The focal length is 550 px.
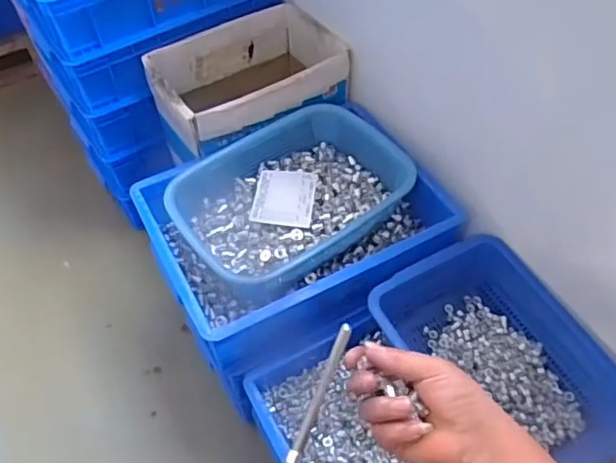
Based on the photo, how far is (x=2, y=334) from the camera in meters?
0.911

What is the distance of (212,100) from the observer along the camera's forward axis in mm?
1061

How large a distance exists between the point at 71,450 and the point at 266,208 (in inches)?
19.12

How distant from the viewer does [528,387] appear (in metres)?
0.737

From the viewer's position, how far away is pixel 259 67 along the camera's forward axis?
106.0 centimetres

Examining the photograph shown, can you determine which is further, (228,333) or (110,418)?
(110,418)

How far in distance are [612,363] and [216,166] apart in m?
0.617

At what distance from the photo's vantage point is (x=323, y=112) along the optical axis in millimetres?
921

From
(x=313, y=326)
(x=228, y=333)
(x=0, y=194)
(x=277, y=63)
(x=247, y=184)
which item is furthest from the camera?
(x=0, y=194)

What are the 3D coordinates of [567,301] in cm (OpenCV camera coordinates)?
(36.6, 9.8, 77.9)

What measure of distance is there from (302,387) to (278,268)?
176 millimetres

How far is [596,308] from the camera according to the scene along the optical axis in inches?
28.97

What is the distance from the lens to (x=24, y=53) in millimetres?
1476

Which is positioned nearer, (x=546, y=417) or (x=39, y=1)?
(x=546, y=417)

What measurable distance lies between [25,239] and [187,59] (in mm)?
710

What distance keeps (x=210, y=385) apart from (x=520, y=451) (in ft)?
2.262

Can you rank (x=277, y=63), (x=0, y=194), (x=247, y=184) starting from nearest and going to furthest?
(x=247, y=184) < (x=277, y=63) < (x=0, y=194)

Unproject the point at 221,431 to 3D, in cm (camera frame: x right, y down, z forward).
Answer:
(-15.0, 34.6, 95.5)

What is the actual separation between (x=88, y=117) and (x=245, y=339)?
49.2 cm

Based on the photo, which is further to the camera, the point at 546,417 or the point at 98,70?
the point at 98,70

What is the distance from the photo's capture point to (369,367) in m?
0.449

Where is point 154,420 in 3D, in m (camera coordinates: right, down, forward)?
(-0.259, 0.320, 0.932)

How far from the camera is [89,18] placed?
83.9 cm
